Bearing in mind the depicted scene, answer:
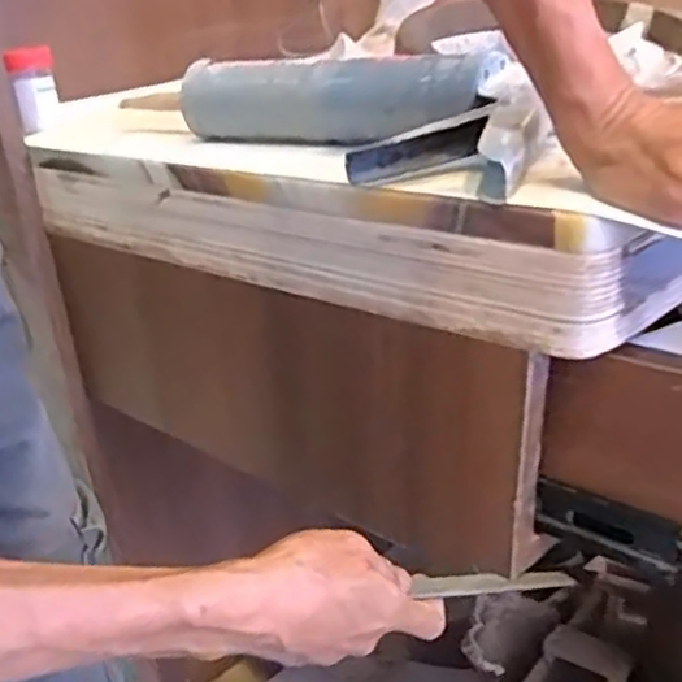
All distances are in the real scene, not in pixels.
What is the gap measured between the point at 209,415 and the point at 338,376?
0.140 m

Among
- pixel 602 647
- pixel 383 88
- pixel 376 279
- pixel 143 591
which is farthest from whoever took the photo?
pixel 602 647

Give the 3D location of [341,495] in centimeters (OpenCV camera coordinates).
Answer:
(-0.1, 11.0, 56.7)

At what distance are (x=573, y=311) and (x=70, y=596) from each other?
26.6cm

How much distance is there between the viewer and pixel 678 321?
60.6 centimetres

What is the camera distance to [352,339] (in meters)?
0.531

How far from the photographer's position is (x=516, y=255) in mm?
424

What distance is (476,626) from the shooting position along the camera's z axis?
114.4 cm

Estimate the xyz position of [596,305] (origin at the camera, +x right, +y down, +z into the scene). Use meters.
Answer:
(0.119, -0.013, 0.407)

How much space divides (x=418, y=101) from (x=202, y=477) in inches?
25.31

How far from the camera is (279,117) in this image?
592mm

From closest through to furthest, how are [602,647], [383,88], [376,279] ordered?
1. [376,279]
2. [383,88]
3. [602,647]

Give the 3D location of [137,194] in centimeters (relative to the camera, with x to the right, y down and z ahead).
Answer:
(-15.4, -10.6, 62.7)

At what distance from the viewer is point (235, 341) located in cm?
60.4

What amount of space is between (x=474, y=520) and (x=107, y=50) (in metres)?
0.622

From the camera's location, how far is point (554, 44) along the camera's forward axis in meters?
0.400

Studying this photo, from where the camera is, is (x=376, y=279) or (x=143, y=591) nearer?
(x=143, y=591)

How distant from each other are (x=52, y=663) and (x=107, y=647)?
2.3 centimetres

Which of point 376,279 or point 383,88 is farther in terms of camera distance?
point 383,88

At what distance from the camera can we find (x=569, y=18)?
396mm

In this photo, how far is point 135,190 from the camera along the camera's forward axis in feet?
2.054

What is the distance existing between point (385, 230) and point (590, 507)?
19.5cm
